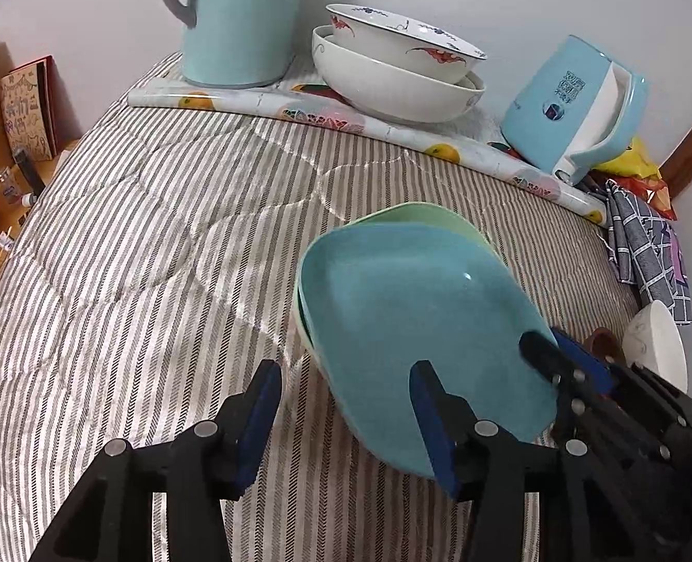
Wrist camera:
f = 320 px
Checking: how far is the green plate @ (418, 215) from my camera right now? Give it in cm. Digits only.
20.1
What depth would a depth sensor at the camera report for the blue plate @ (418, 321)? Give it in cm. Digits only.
18.3
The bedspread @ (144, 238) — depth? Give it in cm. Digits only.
18.5
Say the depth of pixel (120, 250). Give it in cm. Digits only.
17.6
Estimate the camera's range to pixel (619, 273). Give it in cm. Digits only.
30.4
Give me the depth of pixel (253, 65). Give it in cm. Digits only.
27.0
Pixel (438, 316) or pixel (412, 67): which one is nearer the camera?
pixel (438, 316)
